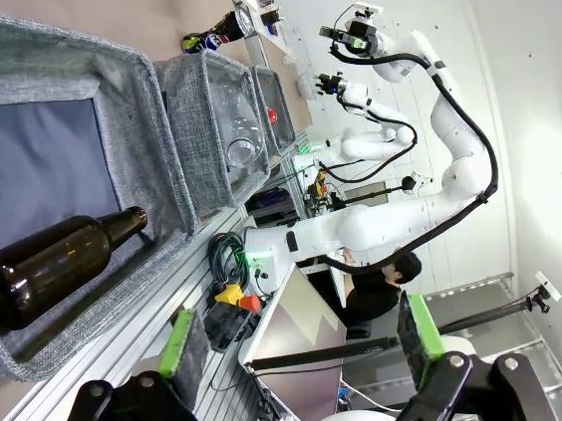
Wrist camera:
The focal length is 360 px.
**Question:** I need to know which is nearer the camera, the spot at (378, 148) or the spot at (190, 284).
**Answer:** spot at (190, 284)

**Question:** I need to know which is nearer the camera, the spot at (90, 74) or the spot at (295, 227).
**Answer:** spot at (90, 74)

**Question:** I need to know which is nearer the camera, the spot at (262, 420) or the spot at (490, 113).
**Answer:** spot at (262, 420)

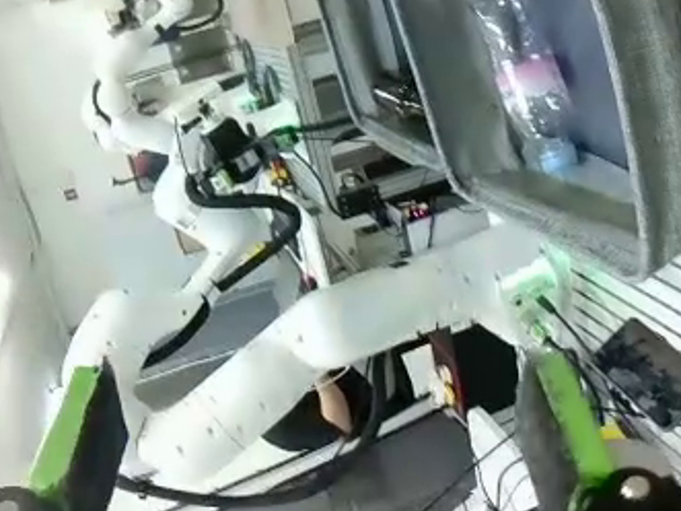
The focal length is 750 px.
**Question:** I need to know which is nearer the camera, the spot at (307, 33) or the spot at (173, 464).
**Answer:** spot at (173, 464)

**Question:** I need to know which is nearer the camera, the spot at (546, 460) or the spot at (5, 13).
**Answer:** spot at (546, 460)

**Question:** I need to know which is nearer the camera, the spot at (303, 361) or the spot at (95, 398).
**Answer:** spot at (95, 398)

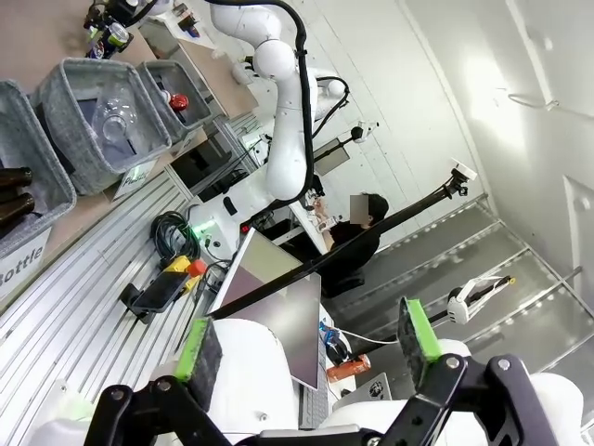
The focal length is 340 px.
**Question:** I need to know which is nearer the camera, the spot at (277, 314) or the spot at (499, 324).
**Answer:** spot at (277, 314)

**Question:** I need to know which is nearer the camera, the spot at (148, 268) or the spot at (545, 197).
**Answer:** spot at (148, 268)

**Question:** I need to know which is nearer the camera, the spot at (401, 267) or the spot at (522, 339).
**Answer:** spot at (522, 339)

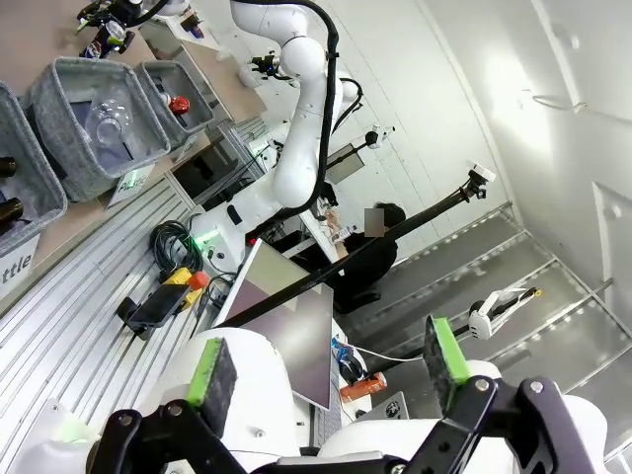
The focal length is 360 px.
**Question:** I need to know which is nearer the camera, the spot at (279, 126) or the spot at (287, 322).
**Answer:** spot at (287, 322)

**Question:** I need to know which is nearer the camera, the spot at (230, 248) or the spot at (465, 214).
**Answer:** spot at (230, 248)

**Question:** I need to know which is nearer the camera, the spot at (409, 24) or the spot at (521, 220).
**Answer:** spot at (409, 24)

